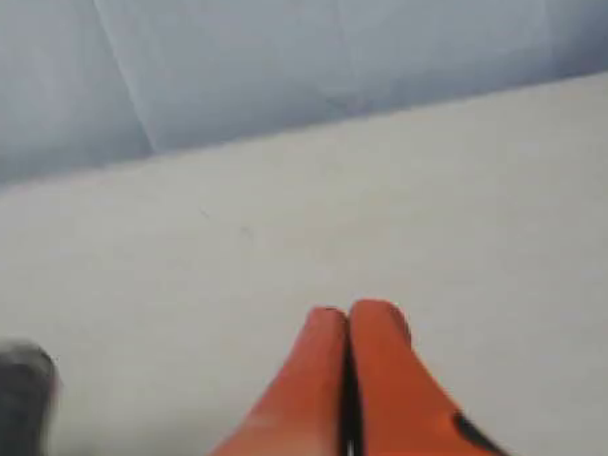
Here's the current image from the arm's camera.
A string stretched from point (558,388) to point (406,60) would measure 0.481 m.
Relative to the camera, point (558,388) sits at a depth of 0.353 m.
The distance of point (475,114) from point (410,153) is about 0.099 m.
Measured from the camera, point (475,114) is 0.651 m away.
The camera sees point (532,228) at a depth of 0.475 m.
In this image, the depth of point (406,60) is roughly 0.744 m.
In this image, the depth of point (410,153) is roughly 0.604 m.
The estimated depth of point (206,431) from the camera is 0.377 m.
